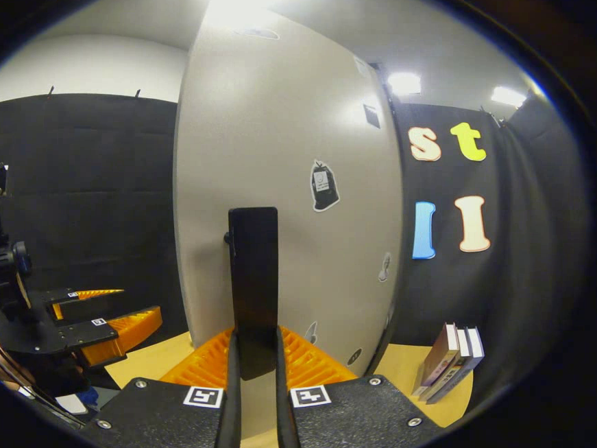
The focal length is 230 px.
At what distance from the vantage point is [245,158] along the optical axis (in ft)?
0.436

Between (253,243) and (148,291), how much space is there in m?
0.704

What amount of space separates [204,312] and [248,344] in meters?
0.036

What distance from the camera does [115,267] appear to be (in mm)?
495

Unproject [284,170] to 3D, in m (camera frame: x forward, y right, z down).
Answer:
(0.155, -0.010, -0.044)

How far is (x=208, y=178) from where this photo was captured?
11.4cm

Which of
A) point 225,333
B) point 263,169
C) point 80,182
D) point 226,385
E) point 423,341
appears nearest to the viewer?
point 226,385

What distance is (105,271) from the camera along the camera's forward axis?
18.36 inches

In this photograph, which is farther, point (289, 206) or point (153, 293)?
point (153, 293)

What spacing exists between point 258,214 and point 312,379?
0.098 m

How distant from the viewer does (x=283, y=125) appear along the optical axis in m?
0.153

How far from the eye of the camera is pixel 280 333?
0.392 feet

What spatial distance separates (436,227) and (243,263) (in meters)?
1.021

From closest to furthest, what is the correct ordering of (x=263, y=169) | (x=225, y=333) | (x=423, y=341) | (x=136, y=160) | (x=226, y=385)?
(x=226, y=385) → (x=225, y=333) → (x=263, y=169) → (x=136, y=160) → (x=423, y=341)

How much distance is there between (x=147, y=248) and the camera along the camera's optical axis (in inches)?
23.42

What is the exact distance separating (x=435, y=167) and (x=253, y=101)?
3.784 feet

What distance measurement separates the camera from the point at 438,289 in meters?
0.775

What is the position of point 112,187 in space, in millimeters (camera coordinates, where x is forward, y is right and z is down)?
(506, -596, -147)

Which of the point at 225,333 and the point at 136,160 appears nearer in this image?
the point at 225,333

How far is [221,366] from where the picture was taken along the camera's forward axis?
79mm

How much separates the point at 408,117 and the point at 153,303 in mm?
1716

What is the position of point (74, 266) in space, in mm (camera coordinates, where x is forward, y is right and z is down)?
(377, -666, 144)

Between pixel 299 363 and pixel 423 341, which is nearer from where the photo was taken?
pixel 299 363
